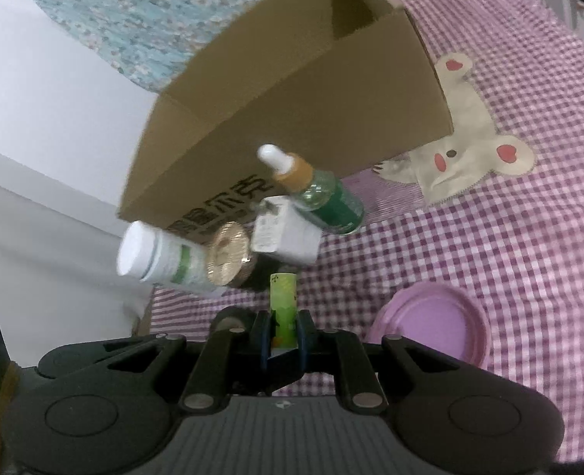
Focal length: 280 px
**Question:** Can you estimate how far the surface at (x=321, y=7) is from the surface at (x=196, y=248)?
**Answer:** 0.318 meters.

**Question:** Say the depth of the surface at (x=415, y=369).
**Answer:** 0.066 meters.

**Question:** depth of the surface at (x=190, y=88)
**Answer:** 0.369 meters.

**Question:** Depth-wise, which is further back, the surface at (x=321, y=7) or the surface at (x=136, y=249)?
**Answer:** The surface at (x=321, y=7).

